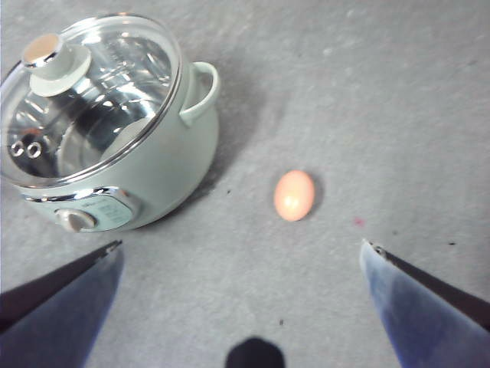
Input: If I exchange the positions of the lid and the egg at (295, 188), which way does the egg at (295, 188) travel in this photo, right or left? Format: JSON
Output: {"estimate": "left"}
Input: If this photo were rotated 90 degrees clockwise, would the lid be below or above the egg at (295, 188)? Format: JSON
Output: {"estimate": "above"}
